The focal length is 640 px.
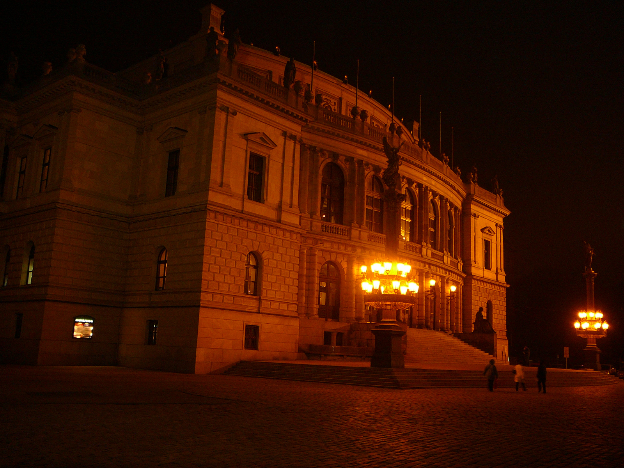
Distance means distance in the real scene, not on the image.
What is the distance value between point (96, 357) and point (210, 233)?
946cm

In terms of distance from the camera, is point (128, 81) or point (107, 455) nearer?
point (107, 455)

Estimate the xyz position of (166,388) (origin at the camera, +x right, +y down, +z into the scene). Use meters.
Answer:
(-4.89, 5.18, 21.47)

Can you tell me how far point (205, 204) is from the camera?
3294 centimetres

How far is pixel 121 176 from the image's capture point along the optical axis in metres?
37.0

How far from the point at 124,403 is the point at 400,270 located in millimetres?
17409

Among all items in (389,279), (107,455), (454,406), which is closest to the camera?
(107,455)

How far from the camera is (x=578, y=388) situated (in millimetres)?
33125

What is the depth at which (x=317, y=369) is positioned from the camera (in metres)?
29.5

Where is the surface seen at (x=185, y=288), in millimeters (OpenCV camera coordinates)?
(-6559, 2831, 33062)

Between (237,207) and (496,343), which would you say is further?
(496,343)

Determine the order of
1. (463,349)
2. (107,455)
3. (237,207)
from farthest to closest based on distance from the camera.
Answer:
(463,349)
(237,207)
(107,455)

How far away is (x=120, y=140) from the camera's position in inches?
1465

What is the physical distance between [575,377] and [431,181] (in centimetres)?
2076

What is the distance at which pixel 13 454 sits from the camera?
966 cm

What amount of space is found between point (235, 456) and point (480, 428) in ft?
21.8

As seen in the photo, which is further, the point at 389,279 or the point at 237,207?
the point at 237,207

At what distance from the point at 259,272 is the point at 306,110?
489 inches

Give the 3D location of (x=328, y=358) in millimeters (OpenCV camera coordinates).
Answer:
(993, 7290, 37438)

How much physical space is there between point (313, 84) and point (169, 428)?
44078 mm

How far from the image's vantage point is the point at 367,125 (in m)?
46.8

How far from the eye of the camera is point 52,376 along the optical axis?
2497cm

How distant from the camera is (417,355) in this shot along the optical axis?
4169 cm
